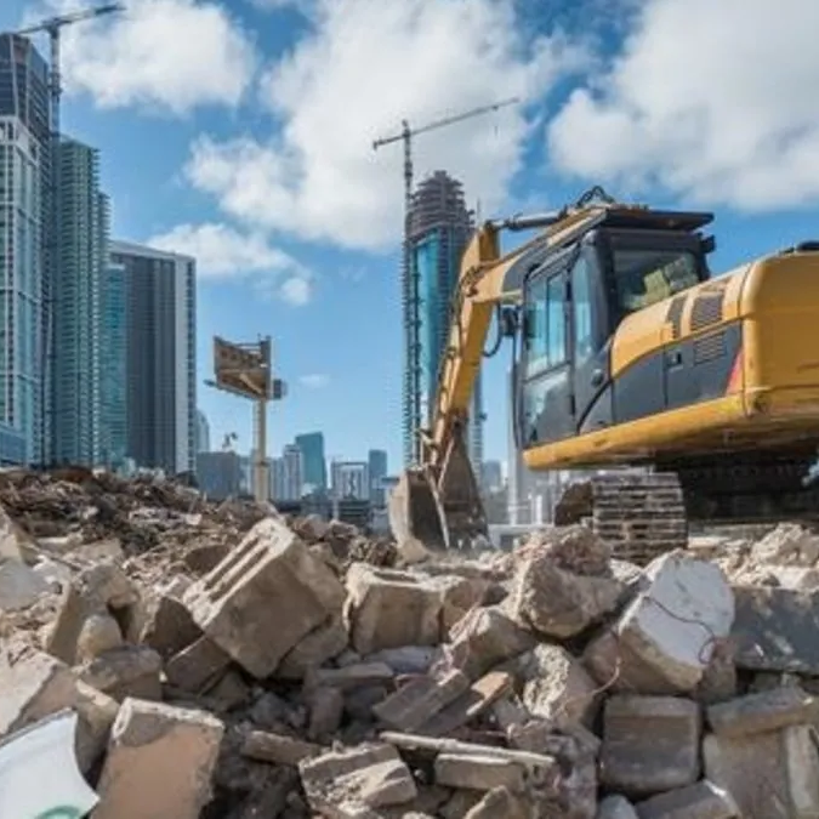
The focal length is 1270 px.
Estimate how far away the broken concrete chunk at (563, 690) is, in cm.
390.8
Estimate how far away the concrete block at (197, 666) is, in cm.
412.5
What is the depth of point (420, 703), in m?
3.85
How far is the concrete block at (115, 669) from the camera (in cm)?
392.8
